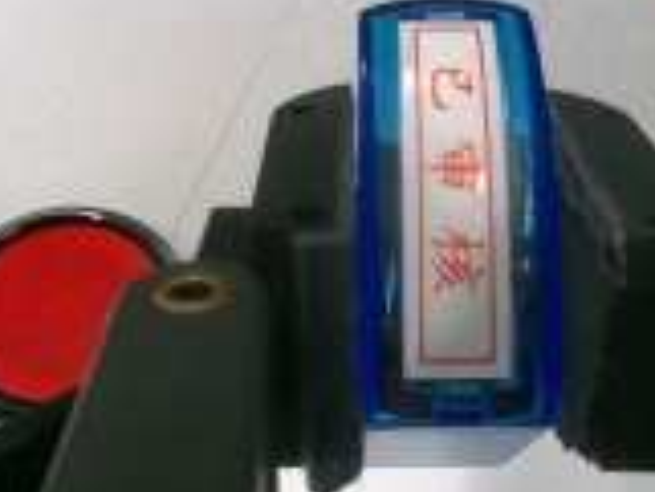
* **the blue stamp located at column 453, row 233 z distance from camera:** 3.9 inches
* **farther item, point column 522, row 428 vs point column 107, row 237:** point column 107, row 237
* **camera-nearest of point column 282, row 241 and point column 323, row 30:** point column 282, row 241
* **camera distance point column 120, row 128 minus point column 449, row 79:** 7.8 inches
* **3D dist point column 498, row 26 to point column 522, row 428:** 1.9 inches
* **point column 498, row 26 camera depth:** 4.2 inches
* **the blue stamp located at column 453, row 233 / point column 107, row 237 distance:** 7.2 inches
